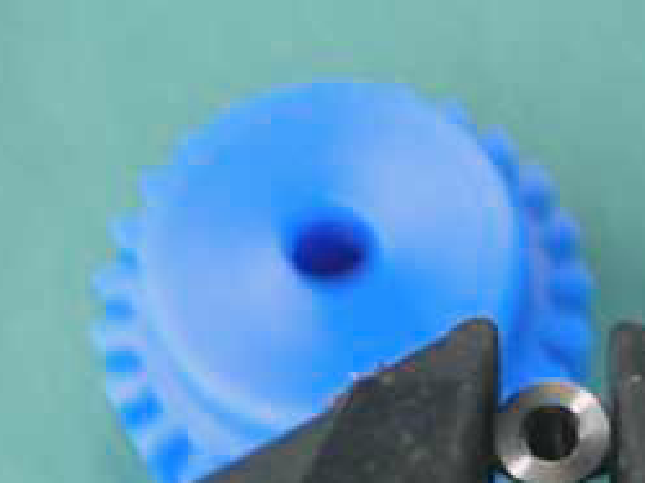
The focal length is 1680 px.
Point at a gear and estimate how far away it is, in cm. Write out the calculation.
Position in the image: (328, 293)
Edges: (97, 323), (556, 201)
Span in the image = √((556 − 97)² + (323 − 201)²) = 475 px
Actual span ≈ 7.7 cm
Depth = focal length × actual span / span in the image = 1680 × 7.7 / 475 = 27.2 cm
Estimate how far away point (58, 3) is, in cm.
33.0
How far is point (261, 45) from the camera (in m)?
0.326
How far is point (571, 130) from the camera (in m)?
0.317
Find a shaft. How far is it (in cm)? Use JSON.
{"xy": [553, 435], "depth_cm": 14.7}
